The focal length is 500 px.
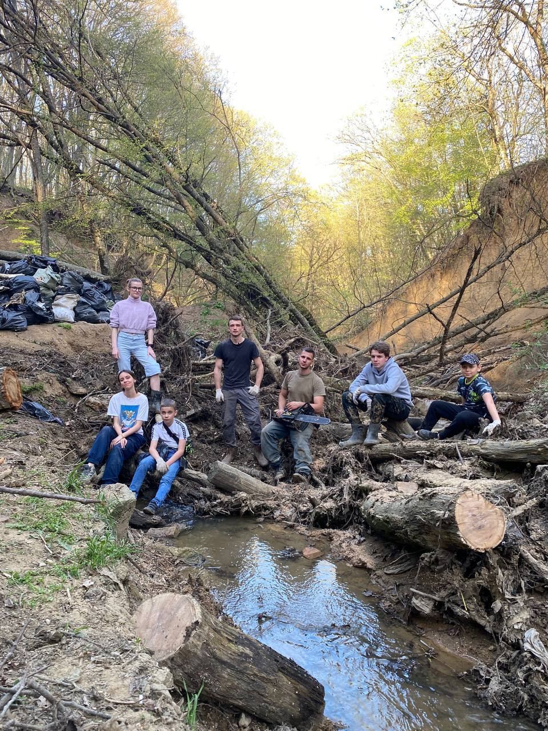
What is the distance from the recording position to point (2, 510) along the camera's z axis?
3576 mm

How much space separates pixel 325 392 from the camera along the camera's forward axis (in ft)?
23.1

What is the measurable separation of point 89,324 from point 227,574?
21.0ft

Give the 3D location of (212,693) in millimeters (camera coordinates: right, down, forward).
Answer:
(-284, 1504, 2299)

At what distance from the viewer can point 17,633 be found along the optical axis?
2.23 meters

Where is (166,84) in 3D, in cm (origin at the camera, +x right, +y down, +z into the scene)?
(-240, -626, 1114)

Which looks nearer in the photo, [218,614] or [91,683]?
[91,683]

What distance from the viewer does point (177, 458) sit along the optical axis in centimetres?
591

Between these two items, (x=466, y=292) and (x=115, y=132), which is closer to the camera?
(x=115, y=132)

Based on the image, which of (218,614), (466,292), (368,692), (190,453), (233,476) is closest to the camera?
(368,692)

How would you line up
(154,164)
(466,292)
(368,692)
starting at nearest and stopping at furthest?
(368,692) → (154,164) → (466,292)

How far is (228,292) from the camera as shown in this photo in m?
11.0

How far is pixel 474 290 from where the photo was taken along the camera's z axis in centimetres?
1323

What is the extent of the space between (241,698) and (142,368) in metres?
5.62

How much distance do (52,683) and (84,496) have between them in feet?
7.68

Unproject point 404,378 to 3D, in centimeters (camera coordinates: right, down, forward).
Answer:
(163, 16, 627)

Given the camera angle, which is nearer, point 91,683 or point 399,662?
point 91,683

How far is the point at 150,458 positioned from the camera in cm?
582

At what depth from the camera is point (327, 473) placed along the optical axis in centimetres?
639

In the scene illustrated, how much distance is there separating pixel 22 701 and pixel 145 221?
9344mm

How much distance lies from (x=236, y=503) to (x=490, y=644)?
3.06m

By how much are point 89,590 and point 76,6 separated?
10260 millimetres

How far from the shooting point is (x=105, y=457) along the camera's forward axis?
591 cm
